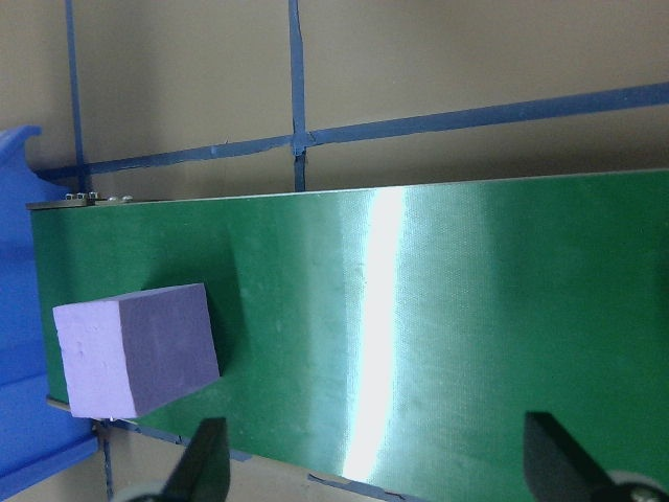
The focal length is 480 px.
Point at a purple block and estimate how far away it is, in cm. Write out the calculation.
Pixel: (137, 347)
Opposite edges: (127, 294), (148, 413)
Size in the image = √((148 − 127)² + (413 − 294)²) = 121 px
Real size ≈ 6.2 cm
Depth = focal length × real size / size in the image = 480 × 6.2 / 121 = 24.6 cm
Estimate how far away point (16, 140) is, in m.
0.39
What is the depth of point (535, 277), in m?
0.20
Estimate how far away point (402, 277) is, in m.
0.23
